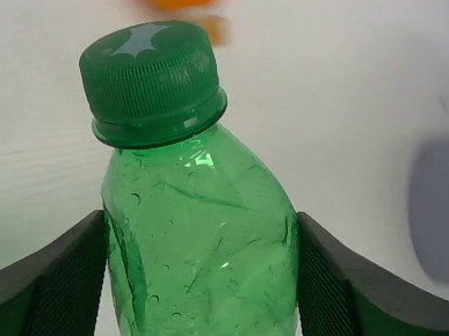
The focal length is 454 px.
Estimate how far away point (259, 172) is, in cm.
13.0
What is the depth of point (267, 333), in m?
0.132
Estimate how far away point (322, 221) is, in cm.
41.1
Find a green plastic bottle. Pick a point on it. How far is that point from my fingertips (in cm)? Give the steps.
Where the fingertips would meet: at (197, 241), depth ~ 14.8 cm
Green plastic bottle: at (192, 269), depth ~ 12.0 cm
Forward = object depth - fingertip depth = 12.0 - 14.8 = -2.8 cm
Right of the fingertips ~ 0.1 cm
Down from the fingertips ~ 0.3 cm
Total distance = sqrt(forward**2 + right**2 + down**2) = sqrt((-2.8)**2 + 0.1**2 + 0.3**2) = 2.8 cm
